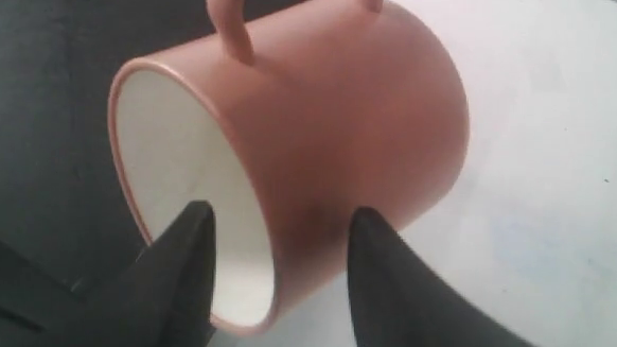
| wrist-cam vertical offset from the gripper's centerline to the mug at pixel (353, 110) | up: 0.025 meters |
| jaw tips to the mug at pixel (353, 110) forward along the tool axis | 0.023 meters |
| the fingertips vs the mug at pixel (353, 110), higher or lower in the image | lower |
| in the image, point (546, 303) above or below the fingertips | below |
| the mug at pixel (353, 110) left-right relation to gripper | right |
